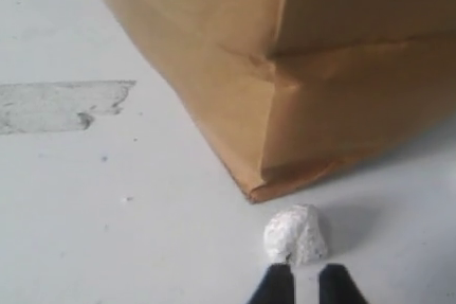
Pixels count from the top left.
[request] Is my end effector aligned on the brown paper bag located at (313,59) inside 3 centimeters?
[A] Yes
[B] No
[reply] B
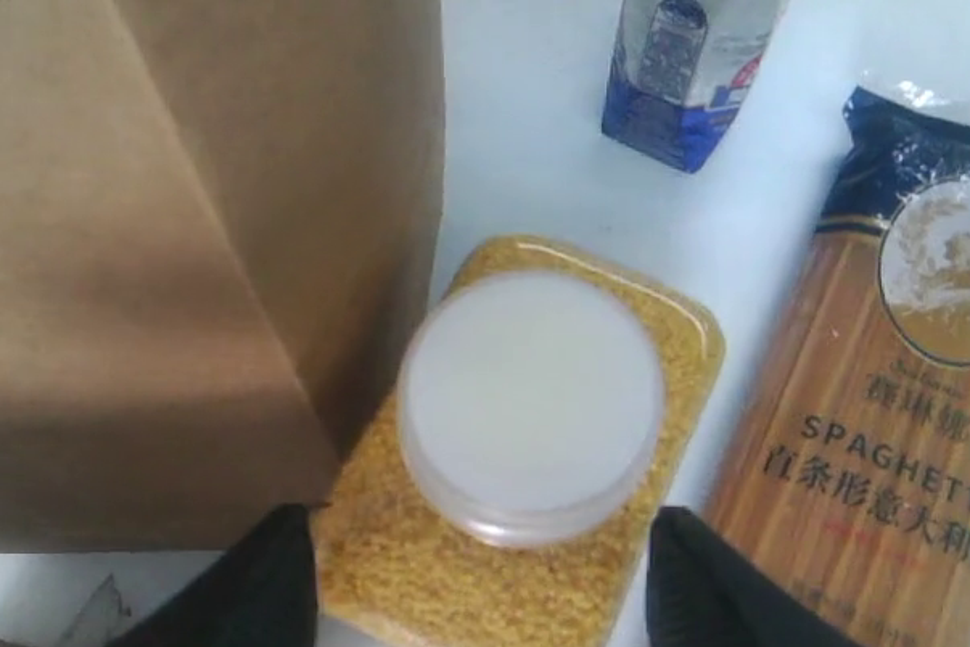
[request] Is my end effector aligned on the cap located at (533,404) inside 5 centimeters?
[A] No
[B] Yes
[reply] B
